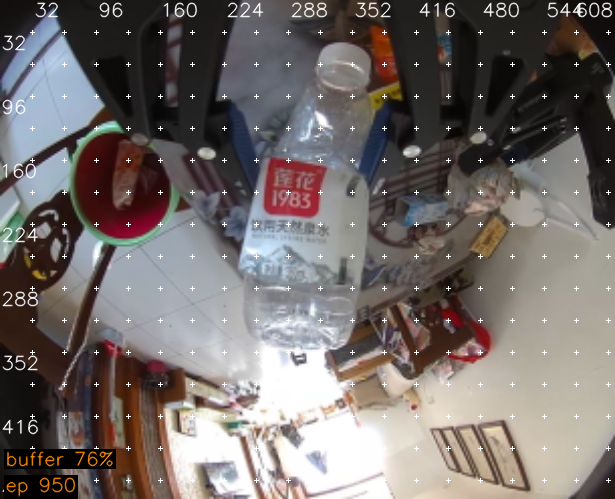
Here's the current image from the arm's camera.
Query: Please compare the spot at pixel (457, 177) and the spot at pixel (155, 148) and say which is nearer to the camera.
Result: The spot at pixel (457, 177), I think.
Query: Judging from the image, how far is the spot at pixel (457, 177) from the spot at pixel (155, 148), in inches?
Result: Roughly 13.7 inches.
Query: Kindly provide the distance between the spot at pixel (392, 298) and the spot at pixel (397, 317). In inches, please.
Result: Just about 15.1 inches.
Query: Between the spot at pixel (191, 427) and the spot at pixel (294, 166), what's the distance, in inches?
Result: They're about 123.4 inches apart.
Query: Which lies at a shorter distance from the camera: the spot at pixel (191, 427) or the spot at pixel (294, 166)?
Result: It looks like the spot at pixel (294, 166) is nearer.
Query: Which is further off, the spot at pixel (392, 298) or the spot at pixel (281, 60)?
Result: The spot at pixel (392, 298) is further away.
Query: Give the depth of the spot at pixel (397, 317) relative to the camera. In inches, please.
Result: The depth is 40.0 inches.
